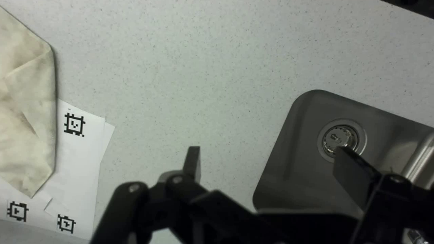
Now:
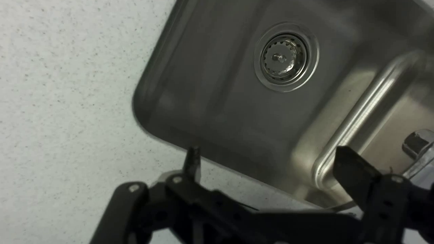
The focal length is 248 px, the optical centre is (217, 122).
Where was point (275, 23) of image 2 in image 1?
[329, 120]
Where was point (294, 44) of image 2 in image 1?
[346, 130]
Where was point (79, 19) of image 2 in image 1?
[224, 162]
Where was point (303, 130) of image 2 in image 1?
hidden
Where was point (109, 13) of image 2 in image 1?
[238, 157]
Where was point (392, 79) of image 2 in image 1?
[432, 146]
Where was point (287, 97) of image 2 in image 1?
hidden
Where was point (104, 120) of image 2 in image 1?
hidden
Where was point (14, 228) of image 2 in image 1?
out of view
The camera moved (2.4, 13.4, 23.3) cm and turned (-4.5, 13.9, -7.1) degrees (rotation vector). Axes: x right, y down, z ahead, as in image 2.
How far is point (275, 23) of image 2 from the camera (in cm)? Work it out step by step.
In image 1: (329, 120)
Lens distortion: small
Without the rotation = (329, 120) rotated by (4.5, -13.9, 7.1) degrees = (263, 111)
Shift in y = 111 - 23 = 88 px
Pixels from centre = 111 - 122 = -11 px
Depth = (focal length * move down - pixels from centre * move ahead) / shift = (248 * 13.4 - (-11) * 23.3) / 88 = (3323.2 - (-256.3)) / 88 = 3579.5 / 88 = 40.7 cm
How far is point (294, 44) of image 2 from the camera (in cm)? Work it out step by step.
In image 1: (346, 130)
Lens distortion: small
Without the rotation = (346, 130) rotated by (4.5, -13.9, 7.1) degrees = (276, 122)
Shift in y = 122 - 44 = 78 px
Pixels from centre = 122 - 122 = 0 px
Depth = (focal length * move down - pixels from centre * move ahead) / shift = (248 * 13.4 - 0 * 23.3) / 78 = (3323.2 - 0) / 78 = 3323.2 / 78 = 42.6 cm
